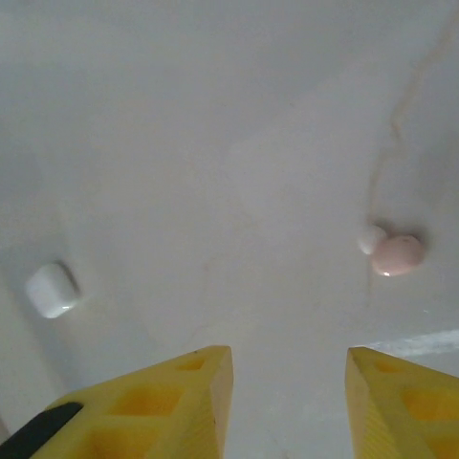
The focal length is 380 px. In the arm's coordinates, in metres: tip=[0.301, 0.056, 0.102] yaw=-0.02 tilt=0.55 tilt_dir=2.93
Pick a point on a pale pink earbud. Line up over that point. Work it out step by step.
Pale pink earbud: pixel (395, 255)
Going straight down, the gripper lands at: (386, 253)
Gap right in the image ≈ 0.004 m
Gap up in the image ≈ 0.000 m
Image right, in the arm's axes = (cos(yaw), sin(yaw)) = (cos(-0.02), sin(-0.02)) = (1.000, -0.020)
Image up, in the arm's axes = (-sin(yaw), cos(yaw)) = (0.020, 1.000)
Move = gap right × image right + gap up × image up = 0.004 × (1.000, -0.020) + 0.000 × (0.020, 1.000) = (0.004, 0.000) m
Target = tip + move = (0.301, 0.056) + (0.004, 0.000) = (0.305, 0.056) m
Distance to move = √(0.004² + 0.000²) = 0.004 m
Lined up to begin with (within 0.02 m)? 0.004 < 0.02, so yes
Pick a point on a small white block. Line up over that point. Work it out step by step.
Small white block: pixel (51, 291)
Going straight down, the gripper lands at: (386, 253)
Gap right in the image ≈ -0.279 m
Gap up in the image ≈ -0.100 m
Image right, in the arm's axes = (cos(yaw), sin(yaw)) = (cos(-0.02), sin(-0.02)) = (1.000, -0.020)
Image up, in the arm's axes = (-sin(yaw), cos(yaw)) = (0.020, 1.000)
Move = gap right × image right + gap up × image up = -0.279 × (1.000, -0.020) + (-0.100) × (0.020, 1.000) = (-0.281, -0.094) m
Target = tip + move = (0.301, 0.056) + (-0.281, -0.094) = (0.020, -0.038) m
Distance to move = √((-0.281)² + (-0.094)²) = 0.296 m
Lined up to begin with (within 0.02 m)? 0.296 ≥ 0.02, so no
